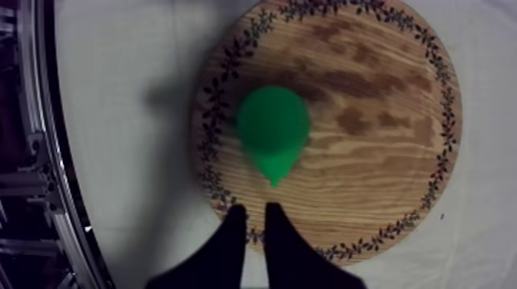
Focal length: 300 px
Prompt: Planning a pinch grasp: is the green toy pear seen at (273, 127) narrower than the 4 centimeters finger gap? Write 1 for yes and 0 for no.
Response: 0

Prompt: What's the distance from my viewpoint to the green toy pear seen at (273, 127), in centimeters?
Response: 23.5

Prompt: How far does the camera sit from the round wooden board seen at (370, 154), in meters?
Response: 0.305

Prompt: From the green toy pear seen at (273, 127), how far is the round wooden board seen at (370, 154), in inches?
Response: 5.0

